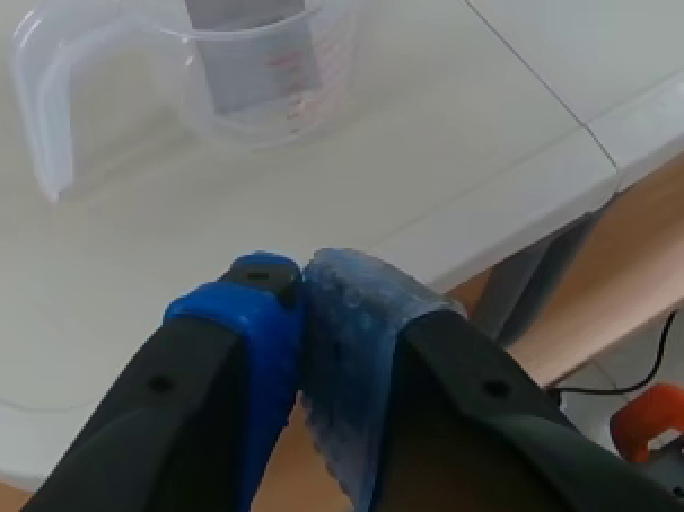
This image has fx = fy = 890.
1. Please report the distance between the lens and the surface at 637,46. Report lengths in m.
Its depth is about 0.381 m.
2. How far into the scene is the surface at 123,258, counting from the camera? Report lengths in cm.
The surface at 123,258 sits about 33.0 cm away.
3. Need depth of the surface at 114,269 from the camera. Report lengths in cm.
Around 32.7 cm.
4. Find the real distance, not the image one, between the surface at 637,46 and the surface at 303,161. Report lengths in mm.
They're about 146 mm apart.
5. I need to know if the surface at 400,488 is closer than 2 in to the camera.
No.
